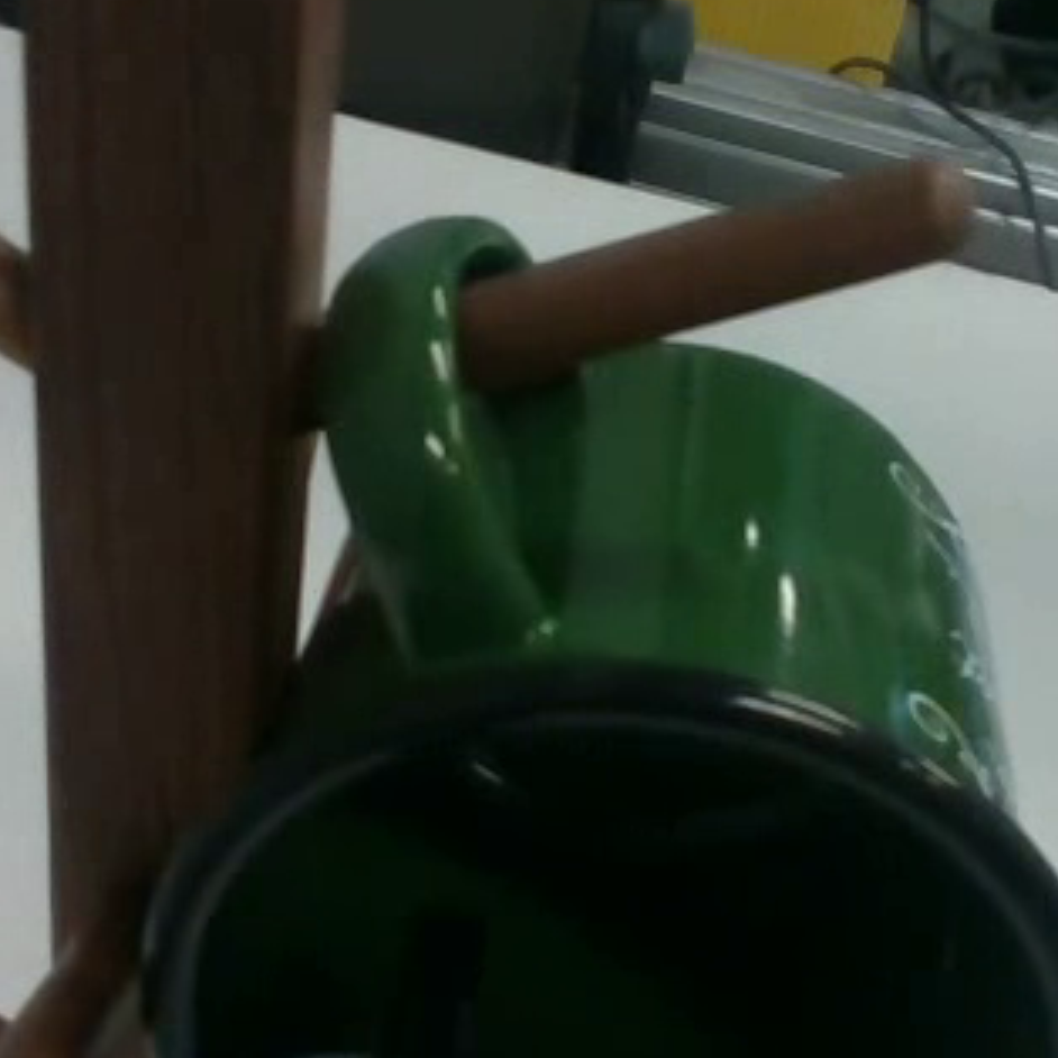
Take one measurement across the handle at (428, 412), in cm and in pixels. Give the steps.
True size ~ 3.8 cm
Endpoints: (415, 229), (447, 659)
Apparent size = sqrt((447 - 415)**2 + (659 - 229)**2) = 431 px
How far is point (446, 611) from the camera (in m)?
0.162
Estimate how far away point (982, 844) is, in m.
0.168
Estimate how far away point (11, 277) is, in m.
0.165
